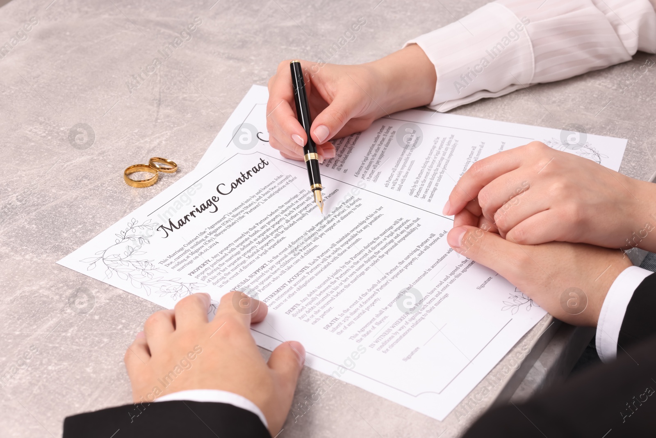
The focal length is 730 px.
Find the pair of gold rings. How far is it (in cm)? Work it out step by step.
Location: (149, 168)
Edges: (124, 180), (174, 163)
Size in the image = sqrt((174 - 124)**2 + (180 - 163)**2) = 53 px
Real size ~ 4.0 cm
Depth = focal length * real size / size in the image = 730 * 4.0 / 53 = 55.1 cm
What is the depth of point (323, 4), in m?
0.726
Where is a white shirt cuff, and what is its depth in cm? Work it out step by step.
Location: (216, 398)
Edges: (156, 398), (264, 414)
Size in the image = sqrt((264 - 156)**2 + (414 - 398)**2) = 109 px
Real size ~ 5.9 cm
Depth = focal length * real size / size in the image = 730 * 5.9 / 109 = 39.5 cm
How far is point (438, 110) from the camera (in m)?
0.591
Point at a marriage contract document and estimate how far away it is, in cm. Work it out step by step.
Location: (338, 255)
Edges: (63, 259), (543, 310)
Size in the image = sqrt((543 - 63)**2 + (310 - 259)**2) = 483 px
Real size ~ 32.1 cm
Depth = focal length * real size / size in the image = 730 * 32.1 / 483 = 48.5 cm
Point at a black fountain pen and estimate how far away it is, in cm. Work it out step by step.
Location: (306, 125)
Edges: (294, 61), (322, 212)
Size in the image = sqrt((322 - 294)**2 + (212 - 61)**2) = 154 px
Real size ~ 11.3 cm
Depth = focal length * real size / size in the image = 730 * 11.3 / 154 = 53.6 cm
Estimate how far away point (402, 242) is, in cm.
48.3
